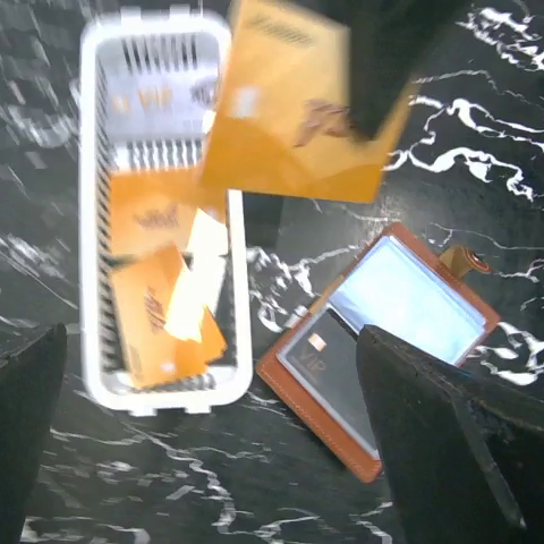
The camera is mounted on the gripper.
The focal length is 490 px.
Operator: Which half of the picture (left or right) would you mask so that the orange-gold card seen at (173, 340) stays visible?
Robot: Right
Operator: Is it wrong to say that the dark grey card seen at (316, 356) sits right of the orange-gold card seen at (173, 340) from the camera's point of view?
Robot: No
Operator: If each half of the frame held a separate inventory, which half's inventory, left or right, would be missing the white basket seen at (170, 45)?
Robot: Right
